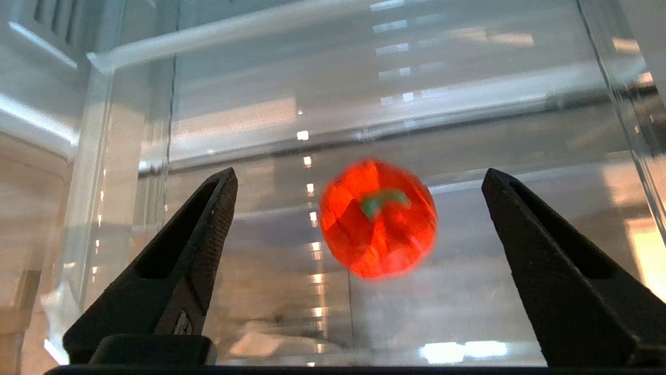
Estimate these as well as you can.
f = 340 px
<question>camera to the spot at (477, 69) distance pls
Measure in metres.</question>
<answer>Approximately 0.28 metres.</answer>
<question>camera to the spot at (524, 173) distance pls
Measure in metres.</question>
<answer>Approximately 0.29 metres.</answer>
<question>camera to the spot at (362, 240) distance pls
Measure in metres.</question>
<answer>Approximately 0.19 metres.</answer>
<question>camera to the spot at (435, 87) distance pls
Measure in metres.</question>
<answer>Approximately 0.28 metres.</answer>
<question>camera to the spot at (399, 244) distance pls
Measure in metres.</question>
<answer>Approximately 0.19 metres.</answer>
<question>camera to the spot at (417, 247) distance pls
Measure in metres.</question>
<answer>Approximately 0.19 metres.</answer>
